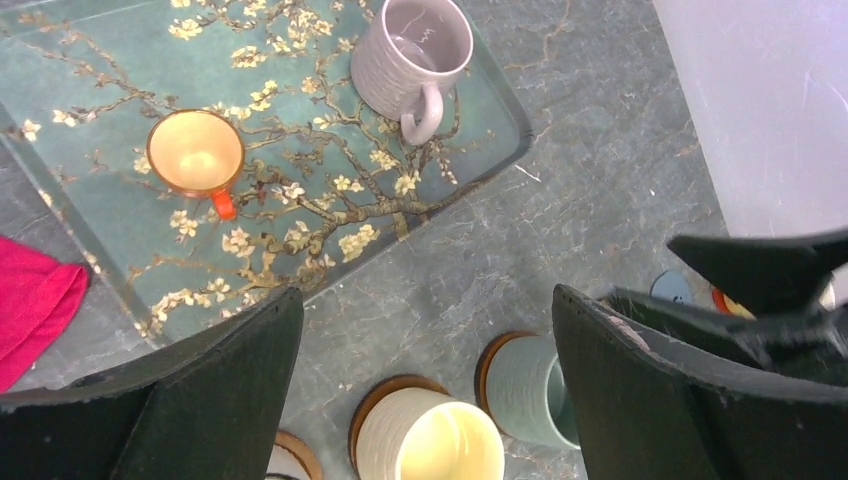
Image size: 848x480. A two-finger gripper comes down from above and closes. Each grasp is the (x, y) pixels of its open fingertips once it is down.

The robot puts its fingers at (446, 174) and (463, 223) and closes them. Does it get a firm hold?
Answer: Yes

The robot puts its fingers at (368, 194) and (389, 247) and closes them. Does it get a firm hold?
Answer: No

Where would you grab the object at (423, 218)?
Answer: [[448, 186], [463, 210]]

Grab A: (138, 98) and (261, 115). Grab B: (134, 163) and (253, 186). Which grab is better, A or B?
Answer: B

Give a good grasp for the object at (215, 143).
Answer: [[137, 175], [257, 166]]

